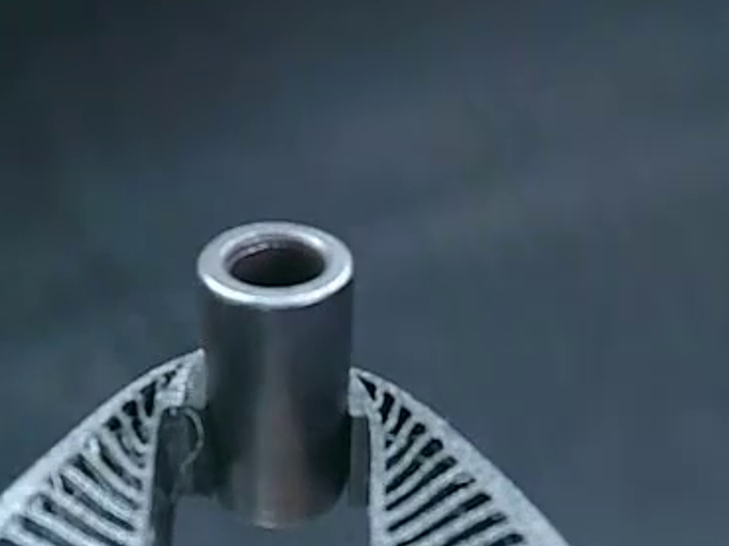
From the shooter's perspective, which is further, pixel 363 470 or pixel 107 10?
pixel 107 10

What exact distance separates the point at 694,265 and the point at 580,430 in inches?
4.23

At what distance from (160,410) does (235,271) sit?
21 millimetres

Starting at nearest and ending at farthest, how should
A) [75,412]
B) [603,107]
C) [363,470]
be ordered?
[363,470] < [75,412] < [603,107]

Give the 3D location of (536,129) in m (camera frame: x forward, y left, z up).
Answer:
(0.455, -0.086, 0.072)

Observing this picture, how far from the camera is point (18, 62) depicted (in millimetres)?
407

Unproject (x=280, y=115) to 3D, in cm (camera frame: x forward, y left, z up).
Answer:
(42.7, 4.0, 7.6)

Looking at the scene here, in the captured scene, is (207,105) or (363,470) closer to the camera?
(363,470)

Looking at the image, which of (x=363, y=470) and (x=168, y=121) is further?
(x=168, y=121)

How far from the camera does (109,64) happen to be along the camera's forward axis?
417 mm

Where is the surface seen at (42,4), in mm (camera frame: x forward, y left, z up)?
(422, 157, 130)

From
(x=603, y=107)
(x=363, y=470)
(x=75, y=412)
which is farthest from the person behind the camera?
(x=603, y=107)

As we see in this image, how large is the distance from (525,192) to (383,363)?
116 mm

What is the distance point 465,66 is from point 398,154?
68mm

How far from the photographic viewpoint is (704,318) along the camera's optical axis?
431 millimetres

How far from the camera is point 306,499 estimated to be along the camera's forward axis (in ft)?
0.415

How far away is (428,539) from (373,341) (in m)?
0.293

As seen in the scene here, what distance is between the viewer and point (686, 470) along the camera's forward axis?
0.399 metres

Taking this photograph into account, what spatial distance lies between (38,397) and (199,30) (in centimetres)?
19.7

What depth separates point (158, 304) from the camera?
0.376 metres

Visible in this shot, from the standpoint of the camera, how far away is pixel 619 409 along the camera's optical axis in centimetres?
40.3

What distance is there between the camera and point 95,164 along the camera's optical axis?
39.5 cm

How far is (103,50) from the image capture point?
42.0 cm
